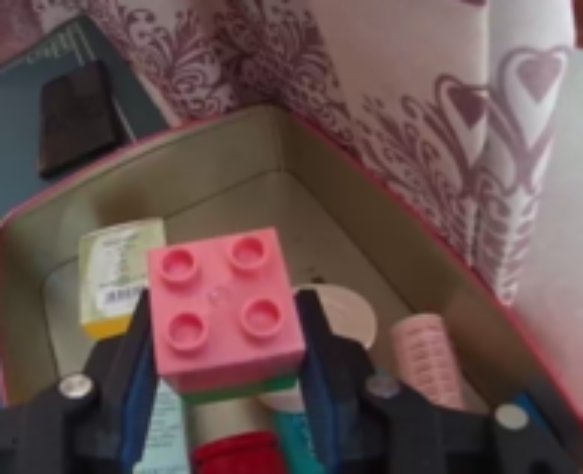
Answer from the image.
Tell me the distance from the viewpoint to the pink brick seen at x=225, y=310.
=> 9.8cm
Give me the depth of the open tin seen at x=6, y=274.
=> 19.2cm
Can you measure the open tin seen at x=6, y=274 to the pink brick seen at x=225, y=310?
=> 15.9cm
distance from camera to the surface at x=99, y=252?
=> 19.9cm
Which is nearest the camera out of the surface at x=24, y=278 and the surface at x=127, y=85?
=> the surface at x=24, y=278
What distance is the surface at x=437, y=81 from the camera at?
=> 10.0cm
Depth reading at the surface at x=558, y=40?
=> 7.2cm
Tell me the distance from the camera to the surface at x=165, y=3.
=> 18.5cm
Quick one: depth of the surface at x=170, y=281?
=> 9.7cm
